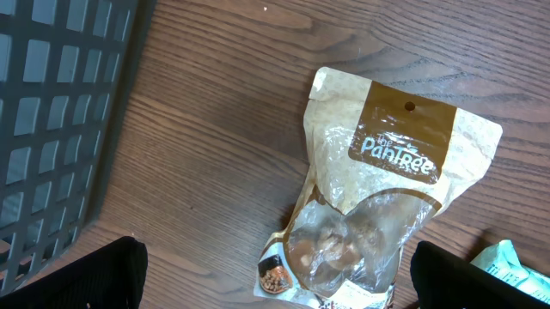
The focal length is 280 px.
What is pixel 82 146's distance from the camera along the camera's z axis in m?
0.239

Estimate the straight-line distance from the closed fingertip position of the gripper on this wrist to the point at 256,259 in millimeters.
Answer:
223

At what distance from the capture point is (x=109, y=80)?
9.37 inches

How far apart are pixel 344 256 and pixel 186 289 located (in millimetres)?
204

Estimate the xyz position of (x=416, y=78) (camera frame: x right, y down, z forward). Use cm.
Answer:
(11.9, -6.6, 23.7)

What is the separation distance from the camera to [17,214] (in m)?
0.199

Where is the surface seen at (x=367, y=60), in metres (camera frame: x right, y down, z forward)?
(0.079, -0.083, 0.242)

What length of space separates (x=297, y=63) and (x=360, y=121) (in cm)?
8.2

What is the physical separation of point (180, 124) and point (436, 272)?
0.862ft

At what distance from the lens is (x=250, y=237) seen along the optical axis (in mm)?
299

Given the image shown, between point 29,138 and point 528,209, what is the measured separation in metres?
0.388

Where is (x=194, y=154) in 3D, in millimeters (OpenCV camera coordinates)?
(-86, -1, 293)

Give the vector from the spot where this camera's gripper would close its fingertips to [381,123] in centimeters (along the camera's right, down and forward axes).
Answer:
(8.1, -5.8, 11.8)

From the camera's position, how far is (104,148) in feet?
0.959

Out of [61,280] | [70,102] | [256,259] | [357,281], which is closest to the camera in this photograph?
[61,280]

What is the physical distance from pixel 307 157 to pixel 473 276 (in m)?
0.204

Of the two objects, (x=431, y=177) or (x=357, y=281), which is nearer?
(x=431, y=177)

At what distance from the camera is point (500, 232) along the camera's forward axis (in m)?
0.247

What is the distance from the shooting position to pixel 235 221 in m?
0.298

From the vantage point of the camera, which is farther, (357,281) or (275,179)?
(275,179)

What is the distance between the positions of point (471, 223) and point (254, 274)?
0.219 metres

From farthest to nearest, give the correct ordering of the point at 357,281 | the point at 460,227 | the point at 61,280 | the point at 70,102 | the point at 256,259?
the point at 256,259 > the point at 460,227 > the point at 357,281 > the point at 70,102 > the point at 61,280

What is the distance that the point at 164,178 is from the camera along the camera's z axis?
306 mm

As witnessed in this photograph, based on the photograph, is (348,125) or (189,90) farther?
(189,90)

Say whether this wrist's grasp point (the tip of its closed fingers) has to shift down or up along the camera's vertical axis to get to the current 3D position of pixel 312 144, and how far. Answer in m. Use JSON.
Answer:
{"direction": "up", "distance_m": 0.043}

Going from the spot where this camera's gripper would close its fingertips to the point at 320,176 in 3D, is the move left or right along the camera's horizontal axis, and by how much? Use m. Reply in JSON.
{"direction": "right", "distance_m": 0.039}

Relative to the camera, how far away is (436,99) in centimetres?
23.7
